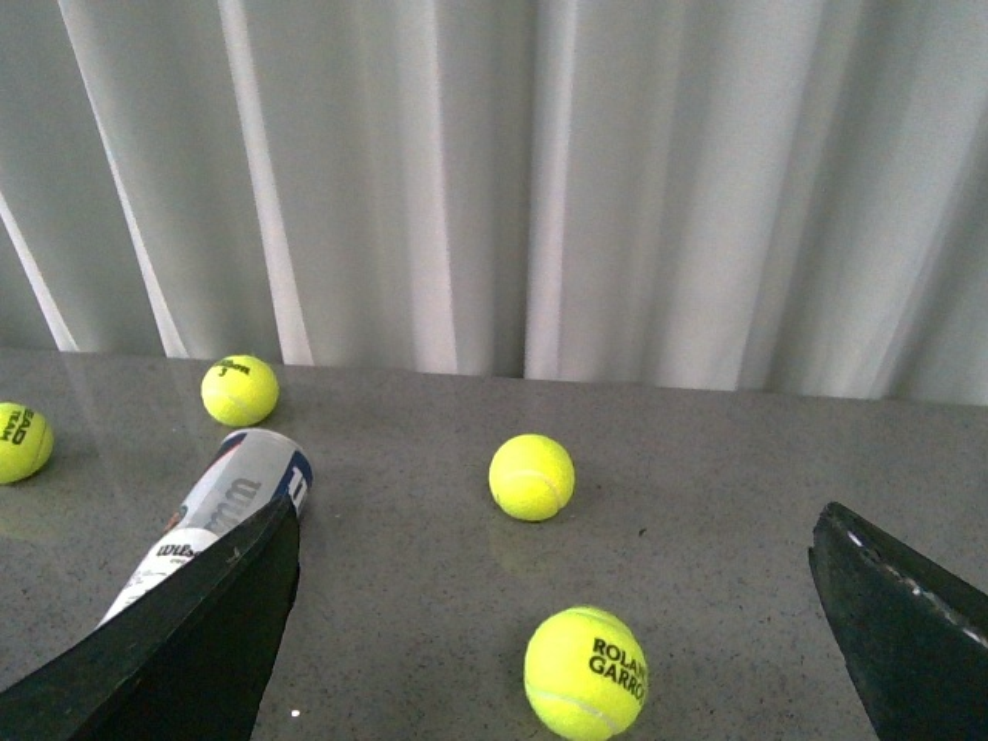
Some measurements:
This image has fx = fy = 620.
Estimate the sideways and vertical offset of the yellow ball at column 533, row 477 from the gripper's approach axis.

Right 0.020 m, down 0.226 m.

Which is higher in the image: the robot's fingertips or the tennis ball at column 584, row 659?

The robot's fingertips.

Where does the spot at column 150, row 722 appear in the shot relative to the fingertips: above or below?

Below.

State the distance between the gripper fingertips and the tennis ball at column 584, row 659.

0.245 m.

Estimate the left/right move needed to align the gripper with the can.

Left 0.180 m.

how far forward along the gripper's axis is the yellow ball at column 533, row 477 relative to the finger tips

0.287 m.

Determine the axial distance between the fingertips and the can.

0.275 m.

